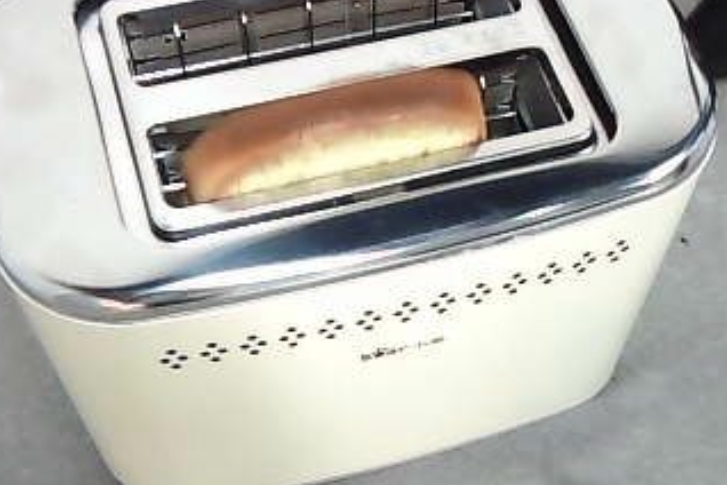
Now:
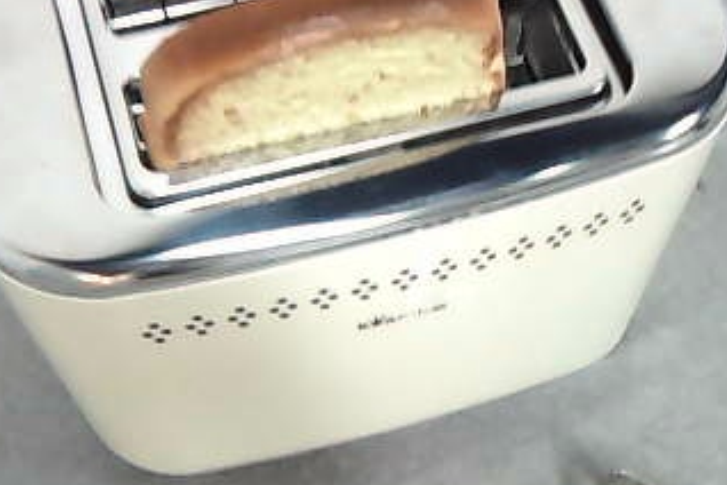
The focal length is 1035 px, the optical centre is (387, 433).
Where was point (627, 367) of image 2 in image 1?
[616, 408]
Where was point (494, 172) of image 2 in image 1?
[489, 211]
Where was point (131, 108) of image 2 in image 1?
[155, 152]
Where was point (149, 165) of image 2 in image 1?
[172, 202]
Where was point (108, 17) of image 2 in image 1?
[132, 69]
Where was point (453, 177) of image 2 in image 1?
[451, 215]
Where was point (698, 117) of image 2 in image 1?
[678, 163]
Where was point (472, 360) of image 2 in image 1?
[468, 395]
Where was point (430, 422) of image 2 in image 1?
[428, 459]
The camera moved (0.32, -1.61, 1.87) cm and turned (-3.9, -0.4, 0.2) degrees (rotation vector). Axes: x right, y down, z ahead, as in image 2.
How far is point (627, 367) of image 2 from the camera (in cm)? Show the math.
Same point in image 1: (616, 408)
Lens distortion: small
Corrected for the turn = (616, 408) rotated by (3.9, 0.4, -0.2) degrees = (624, 336)
Shift in y = 336 - 367 = -31 px
Pixels from centre = 336 - 433 = -97 px
Depth = (focal length * move down - pixels from centre * move ahead) / shift = (1035 * (-1.61) - (-97) * 1.87) / (-31) = (-1666.35 - (-181.39)) / (-31) = -1484.96 / (-31) = 47.9 cm
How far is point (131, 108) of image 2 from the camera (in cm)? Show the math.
Same point in image 1: (155, 152)
Lens distortion: small
Corrected for the turn = (155, 152) rotated by (3.9, 0.4, -0.2) degrees = (157, 76)
Shift in y = 76 - 108 = -32 px
Pixels from centre = 76 - 433 = -357 px
Depth = (focal length * move down - pixels from centre * move ahead) / shift = (1035 * (-1.61) - (-357) * 1.87) / (-32) = (-1666.35 - (-667.59)) / (-32) = -998.76 / (-32) = 31.2 cm
